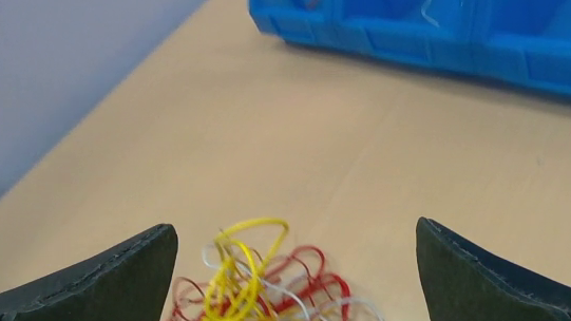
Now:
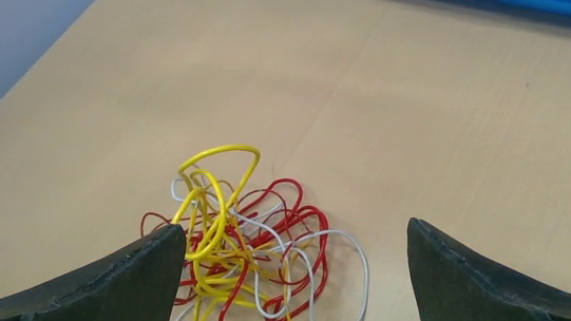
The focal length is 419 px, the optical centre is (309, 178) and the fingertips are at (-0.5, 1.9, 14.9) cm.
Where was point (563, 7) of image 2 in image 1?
[567, 91]
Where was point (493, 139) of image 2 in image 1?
[506, 213]
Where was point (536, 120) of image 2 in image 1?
[547, 196]
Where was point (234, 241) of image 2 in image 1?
[259, 306]
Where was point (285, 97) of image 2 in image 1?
[308, 169]
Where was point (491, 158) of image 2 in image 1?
[505, 232]
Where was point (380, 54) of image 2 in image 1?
[397, 129]
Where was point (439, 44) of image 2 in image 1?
[452, 121]
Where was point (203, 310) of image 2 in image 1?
out of view
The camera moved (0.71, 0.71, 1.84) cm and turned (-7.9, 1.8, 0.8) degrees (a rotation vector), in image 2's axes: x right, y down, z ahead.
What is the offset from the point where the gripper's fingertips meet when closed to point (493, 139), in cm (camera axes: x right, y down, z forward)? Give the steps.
In image 1: (506, 213)
Lens distortion: small, but there's too little parallax to triangulate reliably
Depth ~ 26.6 cm
Right of the camera = (x - centre x) * depth / focal length = (493 - 309) * 26.6 / 419 = 11.7 cm
Down from the camera = (y - centre y) * depth / focal length = (139 - 178) * 26.6 / 419 = -2.5 cm
From the fingertips = (right, down, depth) - fingertips = (11.7, -2.5, 26.6) - (-0.5, 1.9, 14.9) = (12.2, -4.4, 11.7) cm
Would the fingertips close on that exact spot? no
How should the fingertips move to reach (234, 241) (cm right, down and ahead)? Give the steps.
In image 1: (259, 306)
Lens distortion: small
Without the rotation = (259, 306) rotated by (7.9, -1.8, -0.8) degrees = (249, 246)
Disparity in x = 249 - 234 = 15 px
Pixels from centre = 249 - 309 = -60 px
Depth = (focal length * move right - pixels from centre * move ahead) / disparity = (419 * 0.71 - (-60) * 1.84) / 15 = (297.49 - (-110.4)) / 15 = 407.89 / 15 = 27.2 cm
Right of the camera = (x - centre x) * depth / focal length = (234 - 309) * 27.2 / 419 = -4.9 cm
Down from the camera = (y - centre y) * depth / focal length = (241 - 178) * 27.2 / 419 = 4.1 cm
From the fingertips = (right, down, depth) - fingertips = (-4.9, 4.1, 27.2) - (-0.5, 1.9, 14.9) = (-4.4, 2.2, 12.3) cm
Would the fingertips close on that exact spot? no
